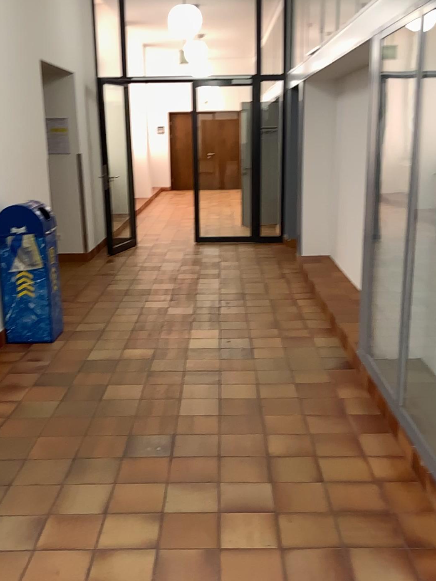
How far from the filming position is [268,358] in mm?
4715

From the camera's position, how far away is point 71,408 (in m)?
3.91

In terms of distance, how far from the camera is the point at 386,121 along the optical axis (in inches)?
158

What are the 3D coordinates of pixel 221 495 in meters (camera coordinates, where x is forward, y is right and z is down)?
(2.99, 0.01, 0.93)

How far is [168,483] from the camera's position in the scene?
10.1 ft

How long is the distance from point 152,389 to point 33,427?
801 millimetres

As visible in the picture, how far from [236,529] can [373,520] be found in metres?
0.58

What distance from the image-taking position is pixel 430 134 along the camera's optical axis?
3.82 meters

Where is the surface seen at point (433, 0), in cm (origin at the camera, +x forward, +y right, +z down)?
(308, 99, -134)

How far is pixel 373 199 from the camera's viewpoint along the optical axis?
4.20 meters

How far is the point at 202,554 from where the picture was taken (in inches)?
101

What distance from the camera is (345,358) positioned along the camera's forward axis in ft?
15.5

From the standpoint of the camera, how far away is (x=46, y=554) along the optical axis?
8.46ft

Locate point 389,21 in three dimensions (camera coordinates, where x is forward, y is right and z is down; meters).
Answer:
(3.88, 1.00, -1.56)
